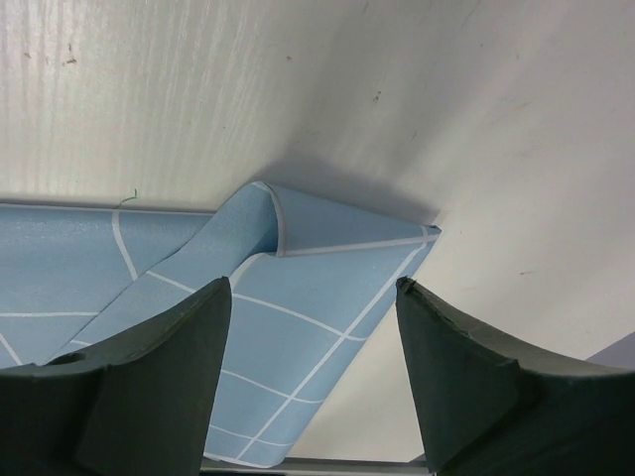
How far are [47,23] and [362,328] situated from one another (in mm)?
192

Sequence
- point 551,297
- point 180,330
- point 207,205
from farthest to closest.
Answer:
point 551,297 > point 207,205 > point 180,330

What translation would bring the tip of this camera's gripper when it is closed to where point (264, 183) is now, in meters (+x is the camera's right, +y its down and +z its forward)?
(-0.020, -0.040, 0.012)

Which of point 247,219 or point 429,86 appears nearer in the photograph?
point 429,86

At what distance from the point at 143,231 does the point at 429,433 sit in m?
0.141

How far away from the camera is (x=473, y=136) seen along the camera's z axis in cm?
16.0

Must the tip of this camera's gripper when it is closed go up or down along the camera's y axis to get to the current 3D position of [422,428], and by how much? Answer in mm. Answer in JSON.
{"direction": "down", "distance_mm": 39}

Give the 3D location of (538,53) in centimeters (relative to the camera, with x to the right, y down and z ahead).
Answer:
(8.0, -6.7, 13.9)

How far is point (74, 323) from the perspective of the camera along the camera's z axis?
21.9cm

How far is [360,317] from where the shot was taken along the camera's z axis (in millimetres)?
217

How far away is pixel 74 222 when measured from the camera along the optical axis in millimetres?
167

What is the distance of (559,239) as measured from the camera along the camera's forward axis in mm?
213

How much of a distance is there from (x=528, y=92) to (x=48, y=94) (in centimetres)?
17.5

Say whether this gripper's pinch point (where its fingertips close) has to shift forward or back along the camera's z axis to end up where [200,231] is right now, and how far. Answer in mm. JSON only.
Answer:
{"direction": "forward", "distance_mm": 28}

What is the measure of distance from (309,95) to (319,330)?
14.0cm

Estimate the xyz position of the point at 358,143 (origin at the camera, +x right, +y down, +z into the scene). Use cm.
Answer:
(1.7, -3.9, 15.7)

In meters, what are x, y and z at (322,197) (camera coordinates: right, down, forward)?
(0.002, -0.019, 0.173)

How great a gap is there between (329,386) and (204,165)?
7.11 inches

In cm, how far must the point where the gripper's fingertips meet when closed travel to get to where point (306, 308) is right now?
7.9

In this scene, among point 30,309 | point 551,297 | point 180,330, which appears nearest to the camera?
point 180,330

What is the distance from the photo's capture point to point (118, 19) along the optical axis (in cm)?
11.8

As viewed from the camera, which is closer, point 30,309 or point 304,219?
point 304,219

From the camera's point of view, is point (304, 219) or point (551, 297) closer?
point (304, 219)

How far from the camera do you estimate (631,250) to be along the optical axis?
227mm

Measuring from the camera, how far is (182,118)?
14.2cm

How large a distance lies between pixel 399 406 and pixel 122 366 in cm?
33.5

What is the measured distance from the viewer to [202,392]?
112mm
